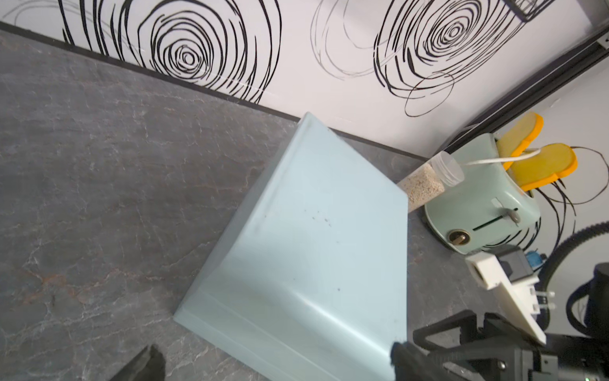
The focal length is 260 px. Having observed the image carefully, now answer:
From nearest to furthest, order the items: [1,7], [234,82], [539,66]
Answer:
[1,7] → [234,82] → [539,66]

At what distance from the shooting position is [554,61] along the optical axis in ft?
2.300

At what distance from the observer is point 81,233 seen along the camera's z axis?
0.773ft

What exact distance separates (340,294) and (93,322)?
0.216m

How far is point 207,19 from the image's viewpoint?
1.316ft

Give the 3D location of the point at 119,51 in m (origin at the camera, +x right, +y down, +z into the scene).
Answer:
(-0.282, -0.198, 0.384)

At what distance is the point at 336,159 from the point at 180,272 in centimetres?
19.7

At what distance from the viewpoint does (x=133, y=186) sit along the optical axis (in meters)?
0.287

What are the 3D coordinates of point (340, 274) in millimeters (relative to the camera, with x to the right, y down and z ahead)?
(22, 52, 175)

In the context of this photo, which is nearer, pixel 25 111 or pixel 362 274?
pixel 362 274

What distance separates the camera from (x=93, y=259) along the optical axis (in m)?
0.231

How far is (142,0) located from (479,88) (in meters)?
0.757

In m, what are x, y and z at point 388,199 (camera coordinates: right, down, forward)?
(0.076, 0.009, 0.256)

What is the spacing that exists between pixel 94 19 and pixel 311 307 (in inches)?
17.84

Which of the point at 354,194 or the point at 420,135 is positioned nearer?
the point at 354,194

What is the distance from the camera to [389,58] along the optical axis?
0.571 m

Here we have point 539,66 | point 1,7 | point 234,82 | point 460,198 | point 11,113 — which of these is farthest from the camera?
point 539,66

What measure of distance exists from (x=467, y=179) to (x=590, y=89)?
1.230 ft

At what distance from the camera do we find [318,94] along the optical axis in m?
0.574

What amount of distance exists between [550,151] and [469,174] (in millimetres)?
172

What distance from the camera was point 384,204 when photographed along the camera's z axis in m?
0.247

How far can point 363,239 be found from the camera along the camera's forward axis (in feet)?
0.677

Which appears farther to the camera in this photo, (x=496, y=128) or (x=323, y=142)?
(x=496, y=128)
